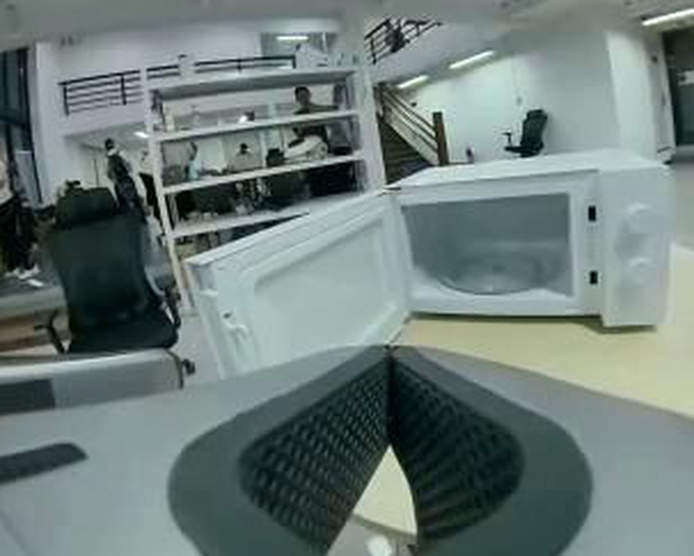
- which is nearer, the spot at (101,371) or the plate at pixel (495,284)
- the spot at (101,371)
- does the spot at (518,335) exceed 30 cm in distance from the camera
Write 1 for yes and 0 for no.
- 1
